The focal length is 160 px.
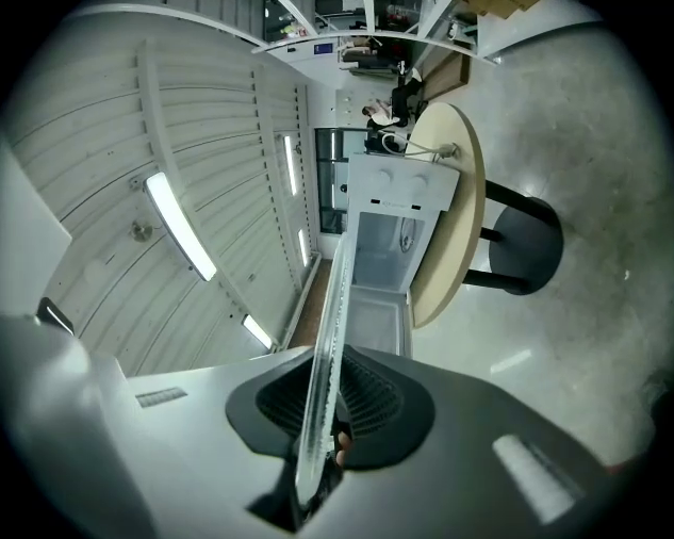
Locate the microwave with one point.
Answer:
(387,237)

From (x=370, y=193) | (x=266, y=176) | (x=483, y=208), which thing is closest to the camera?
(x=483, y=208)

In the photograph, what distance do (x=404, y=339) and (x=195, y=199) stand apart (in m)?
2.53

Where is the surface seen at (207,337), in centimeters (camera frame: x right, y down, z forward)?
(-204.4, 106.6, 202.1)

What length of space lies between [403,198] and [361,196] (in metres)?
0.10

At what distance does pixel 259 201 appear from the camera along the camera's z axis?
2885 mm

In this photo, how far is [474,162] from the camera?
224 mm

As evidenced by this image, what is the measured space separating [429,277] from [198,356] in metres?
3.06

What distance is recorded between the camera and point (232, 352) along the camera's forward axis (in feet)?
8.64

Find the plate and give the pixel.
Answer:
(328, 348)

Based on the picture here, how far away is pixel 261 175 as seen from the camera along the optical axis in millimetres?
2732

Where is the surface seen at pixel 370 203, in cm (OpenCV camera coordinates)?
(8.4, -16.8, 39.0)

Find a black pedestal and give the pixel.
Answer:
[525,248]

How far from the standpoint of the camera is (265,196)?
120.18 inches

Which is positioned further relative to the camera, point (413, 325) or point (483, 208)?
point (413, 325)

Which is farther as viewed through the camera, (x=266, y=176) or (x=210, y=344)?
(x=266, y=176)

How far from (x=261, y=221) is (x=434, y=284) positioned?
3.44 metres

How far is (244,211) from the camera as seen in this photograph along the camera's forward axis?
8.345ft

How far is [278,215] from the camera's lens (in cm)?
365.1

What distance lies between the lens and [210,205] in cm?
180.9
